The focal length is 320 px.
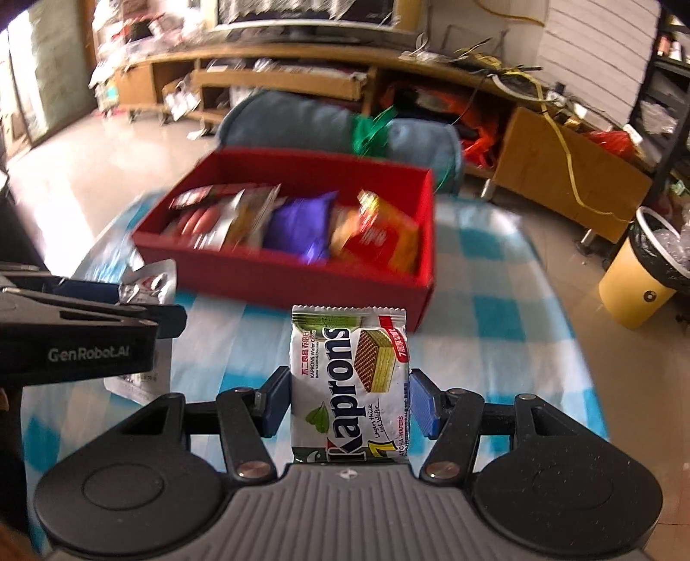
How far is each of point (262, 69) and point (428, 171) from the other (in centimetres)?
81.7

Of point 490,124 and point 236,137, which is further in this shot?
point 490,124

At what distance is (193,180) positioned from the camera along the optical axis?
0.333 m

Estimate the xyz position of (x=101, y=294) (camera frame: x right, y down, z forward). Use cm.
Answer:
(-15.4, -0.4, 15.8)

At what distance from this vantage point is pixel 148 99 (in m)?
1.111

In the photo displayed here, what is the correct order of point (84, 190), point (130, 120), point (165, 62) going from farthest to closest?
point (130, 120) > point (165, 62) > point (84, 190)

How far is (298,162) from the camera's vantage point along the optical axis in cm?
36.2

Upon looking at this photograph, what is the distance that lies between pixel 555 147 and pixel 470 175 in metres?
0.370

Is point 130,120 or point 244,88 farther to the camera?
point 130,120

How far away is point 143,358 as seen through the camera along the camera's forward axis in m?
0.098

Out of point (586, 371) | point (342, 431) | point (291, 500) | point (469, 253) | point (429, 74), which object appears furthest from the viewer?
point (429, 74)

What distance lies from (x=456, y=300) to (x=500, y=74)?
781mm

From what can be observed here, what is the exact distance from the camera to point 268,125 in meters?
0.375

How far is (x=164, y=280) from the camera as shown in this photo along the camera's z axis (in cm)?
16.4

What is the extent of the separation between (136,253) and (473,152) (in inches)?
32.59

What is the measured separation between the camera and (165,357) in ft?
0.528

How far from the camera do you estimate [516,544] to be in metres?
0.034

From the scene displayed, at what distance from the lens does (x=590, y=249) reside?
2.736ft

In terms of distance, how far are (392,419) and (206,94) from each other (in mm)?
1326

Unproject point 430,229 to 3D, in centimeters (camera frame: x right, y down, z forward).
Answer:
(7.1, -6.2, 26.9)

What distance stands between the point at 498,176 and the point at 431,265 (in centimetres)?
68.9

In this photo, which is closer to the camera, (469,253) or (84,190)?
(469,253)

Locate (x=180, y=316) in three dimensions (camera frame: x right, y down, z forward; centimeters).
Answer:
(-9.1, 0.9, 15.9)
